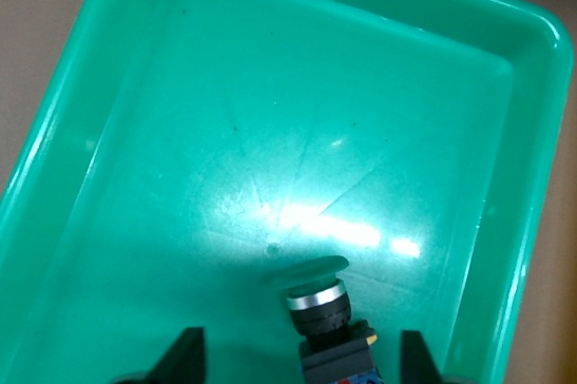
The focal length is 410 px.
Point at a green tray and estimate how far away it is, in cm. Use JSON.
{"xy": [261, 107], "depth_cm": 22.9}
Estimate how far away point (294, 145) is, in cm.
22.8
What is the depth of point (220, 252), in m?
0.217
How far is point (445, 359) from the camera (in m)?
0.220
